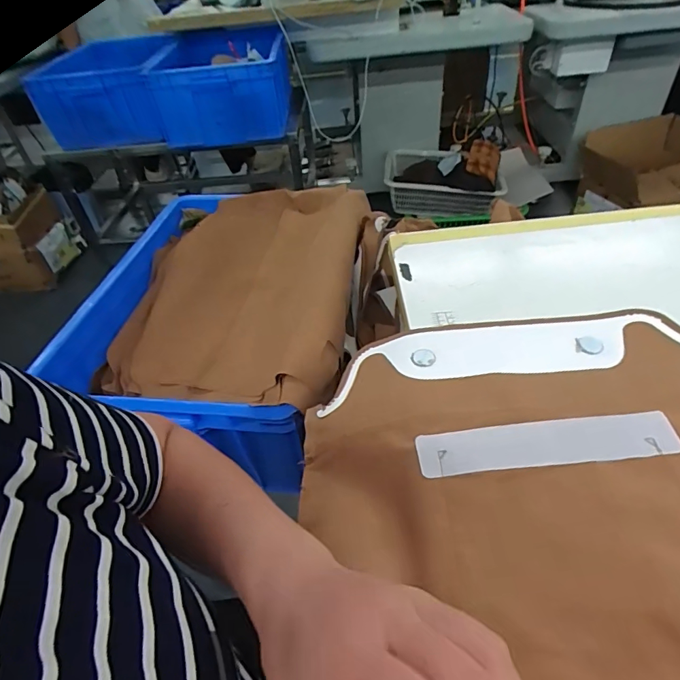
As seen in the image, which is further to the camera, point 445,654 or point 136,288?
point 136,288

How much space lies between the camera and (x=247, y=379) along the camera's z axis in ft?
1.89

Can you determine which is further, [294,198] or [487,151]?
[487,151]

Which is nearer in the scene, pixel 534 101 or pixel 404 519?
pixel 404 519

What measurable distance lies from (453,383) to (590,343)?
139 mm

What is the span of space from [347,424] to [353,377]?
5.7 centimetres

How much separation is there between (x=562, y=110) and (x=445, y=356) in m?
1.91

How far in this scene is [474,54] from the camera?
68.30 inches

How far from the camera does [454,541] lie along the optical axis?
0.31 m

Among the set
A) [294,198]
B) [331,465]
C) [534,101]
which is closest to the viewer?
[331,465]

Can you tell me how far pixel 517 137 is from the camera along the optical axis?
2401mm

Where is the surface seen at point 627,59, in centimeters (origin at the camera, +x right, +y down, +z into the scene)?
(101.2, -98.8, 158.5)

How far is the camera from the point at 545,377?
400mm

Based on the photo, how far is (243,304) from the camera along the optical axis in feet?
2.40

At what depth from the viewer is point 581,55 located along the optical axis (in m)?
1.56

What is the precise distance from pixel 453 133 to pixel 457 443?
2.19 m

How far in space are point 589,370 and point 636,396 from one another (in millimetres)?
42

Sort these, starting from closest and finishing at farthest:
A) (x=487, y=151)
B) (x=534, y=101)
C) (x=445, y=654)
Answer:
(x=445, y=654) < (x=487, y=151) < (x=534, y=101)

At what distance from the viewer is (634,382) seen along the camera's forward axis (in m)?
0.38

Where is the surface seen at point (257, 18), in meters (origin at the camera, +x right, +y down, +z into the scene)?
(-0.278, -1.081, 1.514)

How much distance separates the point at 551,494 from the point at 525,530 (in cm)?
3.5

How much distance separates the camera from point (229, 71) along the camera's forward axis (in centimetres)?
125.5

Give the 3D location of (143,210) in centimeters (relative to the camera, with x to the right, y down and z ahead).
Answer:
(-104.2, -68.6, 238.4)
